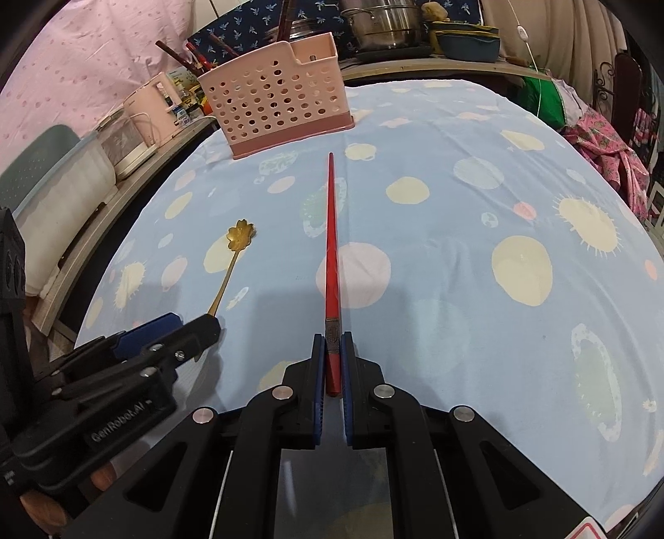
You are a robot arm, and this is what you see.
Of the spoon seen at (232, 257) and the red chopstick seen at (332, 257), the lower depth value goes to the red chopstick.
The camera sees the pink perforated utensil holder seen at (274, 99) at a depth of 27.4cm.
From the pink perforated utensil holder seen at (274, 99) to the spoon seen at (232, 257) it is 22.3cm.
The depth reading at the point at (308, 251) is 17.7cm.
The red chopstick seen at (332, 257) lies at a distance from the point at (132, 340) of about 14.7cm.
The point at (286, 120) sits 29.8cm from the camera.
